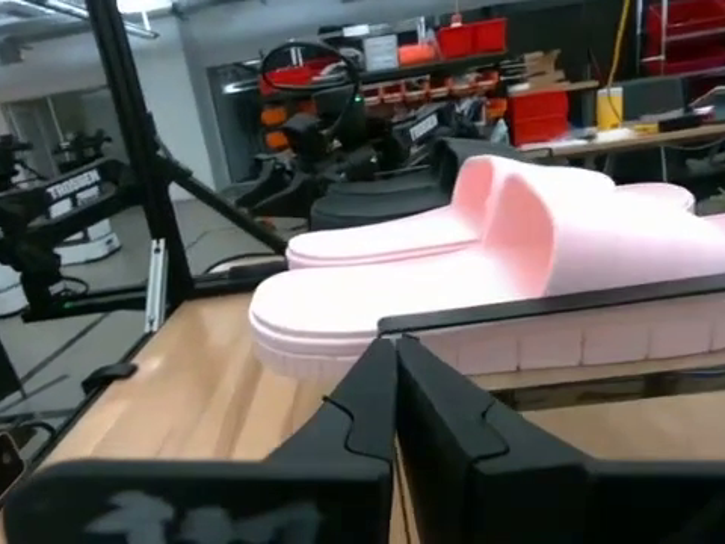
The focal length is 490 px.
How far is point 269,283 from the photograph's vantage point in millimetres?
234

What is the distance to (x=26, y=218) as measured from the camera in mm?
766

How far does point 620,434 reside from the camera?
362 mm

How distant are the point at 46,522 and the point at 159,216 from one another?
0.773 meters

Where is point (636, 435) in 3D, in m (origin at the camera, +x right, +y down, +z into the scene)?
(0.198, 0.119, 0.359)

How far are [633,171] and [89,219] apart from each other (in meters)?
2.692

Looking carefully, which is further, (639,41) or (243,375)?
(639,41)

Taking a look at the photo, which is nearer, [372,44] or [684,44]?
[372,44]

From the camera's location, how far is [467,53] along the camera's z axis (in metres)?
2.158

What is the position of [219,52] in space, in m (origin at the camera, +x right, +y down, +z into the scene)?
(-1.328, -2.038, 4.473)

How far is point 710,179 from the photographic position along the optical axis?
267.9 cm

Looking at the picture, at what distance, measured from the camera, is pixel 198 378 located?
54.1cm

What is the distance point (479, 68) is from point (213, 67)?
3163 millimetres

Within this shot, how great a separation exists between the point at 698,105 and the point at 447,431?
2.862 metres

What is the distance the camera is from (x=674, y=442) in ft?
1.145

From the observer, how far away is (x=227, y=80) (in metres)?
4.532

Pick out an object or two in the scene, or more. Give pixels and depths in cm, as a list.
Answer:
- pink slide (539, 248): 20.1 cm

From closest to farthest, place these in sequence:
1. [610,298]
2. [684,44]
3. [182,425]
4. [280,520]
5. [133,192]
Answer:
[280,520] → [610,298] → [182,425] → [133,192] → [684,44]
